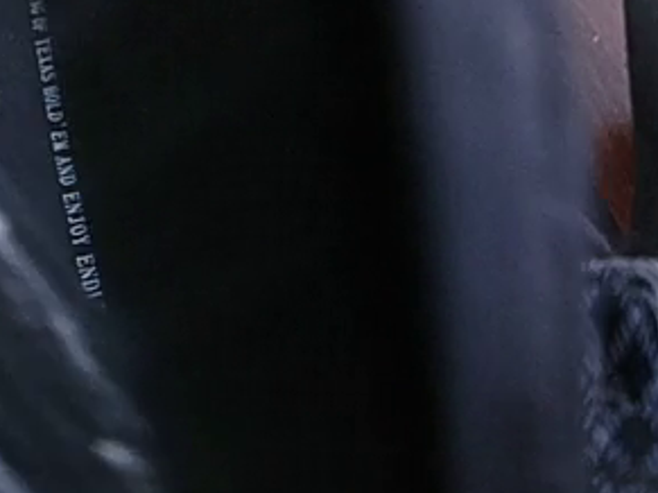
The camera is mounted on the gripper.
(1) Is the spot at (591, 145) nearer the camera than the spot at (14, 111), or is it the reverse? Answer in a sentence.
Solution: Out of the spot at (591, 145) and the spot at (14, 111), closest to the camera is the spot at (14, 111).
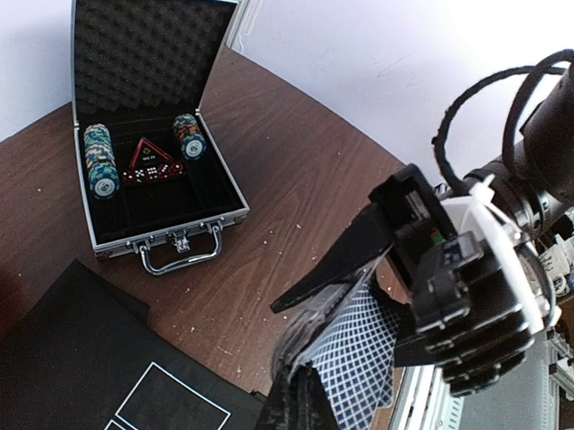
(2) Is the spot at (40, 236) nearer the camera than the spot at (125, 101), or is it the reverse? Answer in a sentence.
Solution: Out of the spot at (40, 236) and the spot at (125, 101), closest to the camera is the spot at (40, 236).
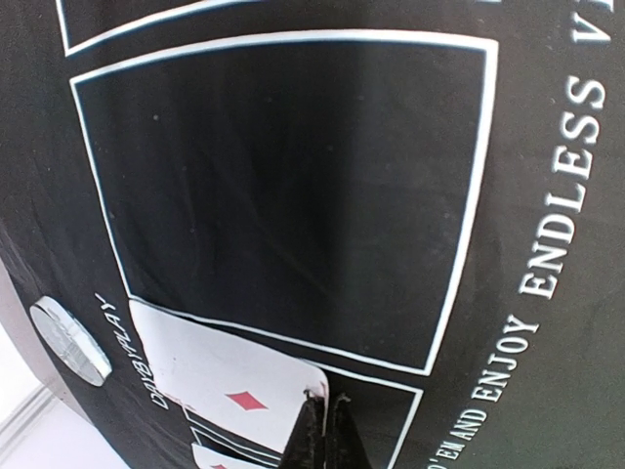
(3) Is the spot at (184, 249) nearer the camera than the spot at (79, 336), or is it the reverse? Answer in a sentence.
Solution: Out of the spot at (184, 249) and the spot at (79, 336), closest to the camera is the spot at (184, 249).
